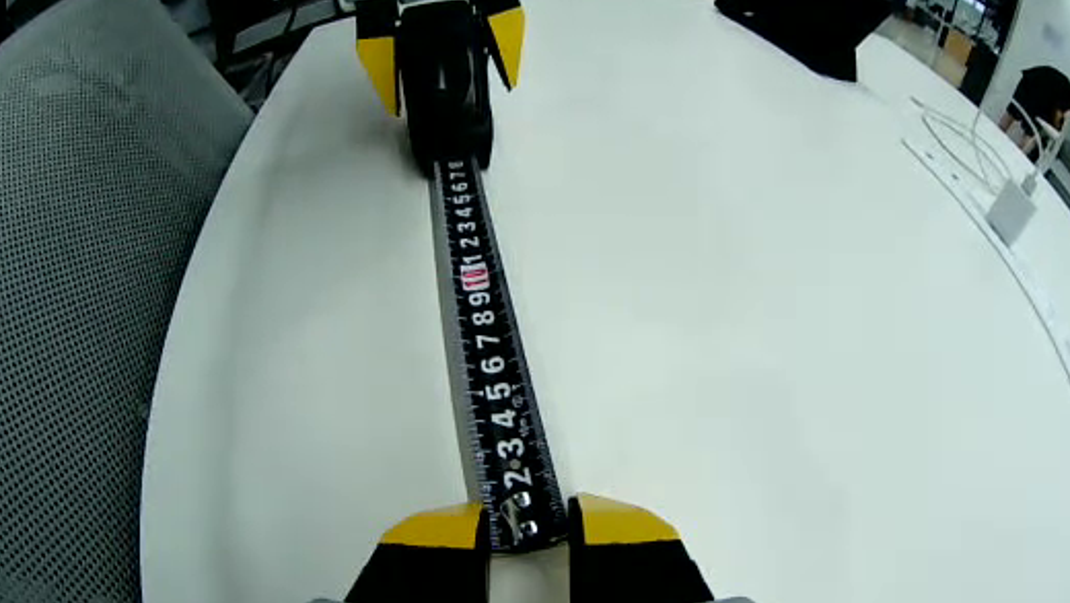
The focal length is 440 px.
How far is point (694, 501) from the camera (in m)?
0.127
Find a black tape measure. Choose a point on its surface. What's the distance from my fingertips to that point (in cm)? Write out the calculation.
Where the fingertips would meet: at (530, 497), depth ≈ 12.5 cm
Black tape measure: at (503, 429), depth ≈ 13.7 cm
Forward = object depth - fingertip depth = 13.7 - 12.5 = 1.2 cm
Right of the fingertips ≈ -0.9 cm
Down from the fingertips ≈ -1.9 cm
Straight-line distance = sqrt(forward^2 + right^2 + down^2) = sqrt(1.2^2 + (-0.9)^2 + (-1.9)^2) = 2.4 cm
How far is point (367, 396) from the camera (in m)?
0.154
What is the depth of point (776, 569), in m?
0.108
